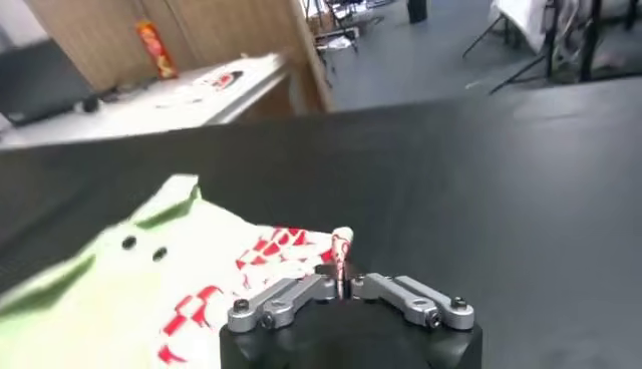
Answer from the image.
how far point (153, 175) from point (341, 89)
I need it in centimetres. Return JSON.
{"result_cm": 285.7}
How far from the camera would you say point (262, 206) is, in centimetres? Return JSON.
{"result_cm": 35.0}
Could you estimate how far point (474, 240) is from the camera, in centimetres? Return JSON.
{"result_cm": 23.4}
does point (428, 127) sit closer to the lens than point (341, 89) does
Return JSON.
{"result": true}
